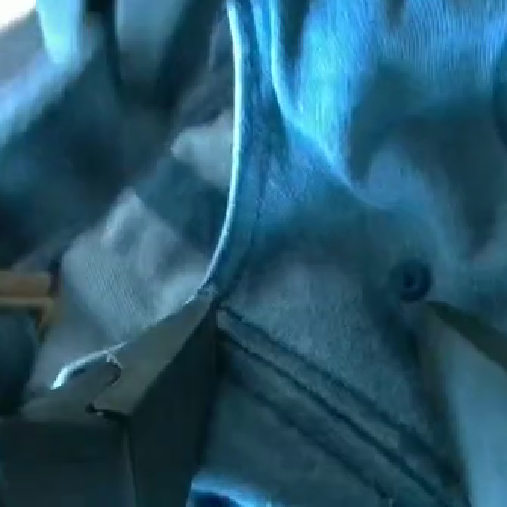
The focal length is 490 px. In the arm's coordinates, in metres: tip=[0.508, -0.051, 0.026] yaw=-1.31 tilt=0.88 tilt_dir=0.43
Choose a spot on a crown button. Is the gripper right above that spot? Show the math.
Crown button: pixel (409, 282)
Going straight down, the gripper lands at: (327, 325)
Offset right in the image ≈ 0.020 m
Offset up in the image ≈ 0.007 m
Image right, in the arm's axes = (cos(yaw), sin(yaw)) = (cos(-1.31), sin(-1.31)) = (0.258, -0.966)
Image up, in the arm's axes = (-sin(yaw), cos(yaw)) = (0.966, 0.258)
Move = offset right × image right + offset up × image up = 0.020 × (0.258, -0.966) + 0.007 × (0.966, 0.258) = (0.012, -0.018) m
Target = tip + move = (0.508, -0.051) + (0.012, -0.018) = (0.520, -0.069) m
Distance to move = √(0.012² + (-0.018)²) = 0.022 m
Lined up (within 0.02 m)? 0.022 ≥ 0.02, so no
